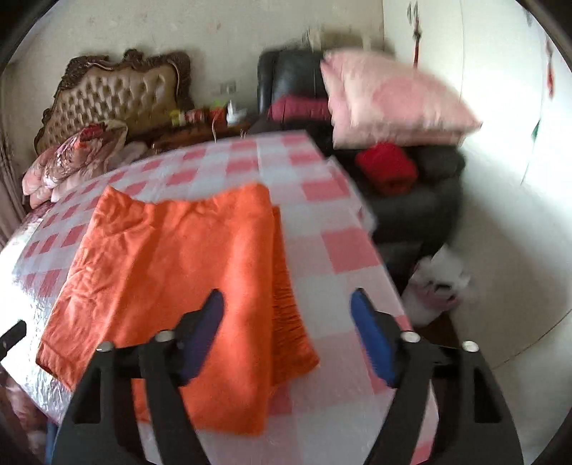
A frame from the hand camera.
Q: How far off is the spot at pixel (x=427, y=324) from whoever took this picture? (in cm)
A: 77.0 cm
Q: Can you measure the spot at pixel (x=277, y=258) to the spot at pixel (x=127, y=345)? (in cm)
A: 15.5 cm
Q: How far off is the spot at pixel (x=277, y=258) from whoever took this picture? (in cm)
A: 19.3 cm
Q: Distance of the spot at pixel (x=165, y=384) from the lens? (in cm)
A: 4.8 cm
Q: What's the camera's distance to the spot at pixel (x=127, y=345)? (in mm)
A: 129 mm
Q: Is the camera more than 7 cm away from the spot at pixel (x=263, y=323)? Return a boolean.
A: true
